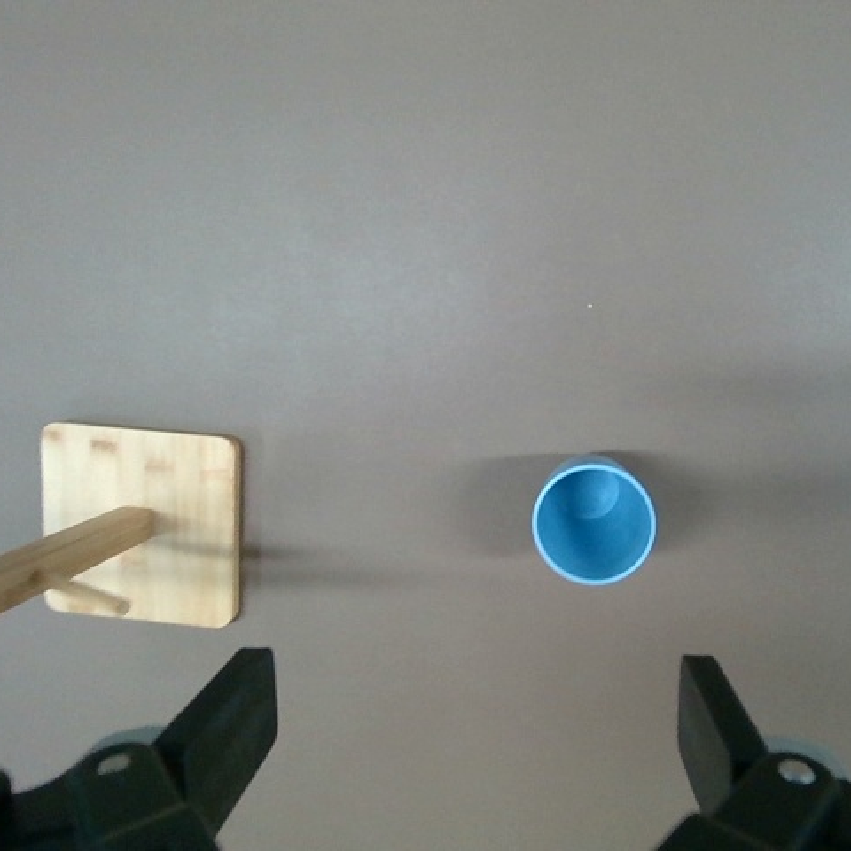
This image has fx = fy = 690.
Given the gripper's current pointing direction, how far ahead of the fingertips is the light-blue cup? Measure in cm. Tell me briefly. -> 37.9 centimetres forward.
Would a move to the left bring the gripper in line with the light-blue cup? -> No
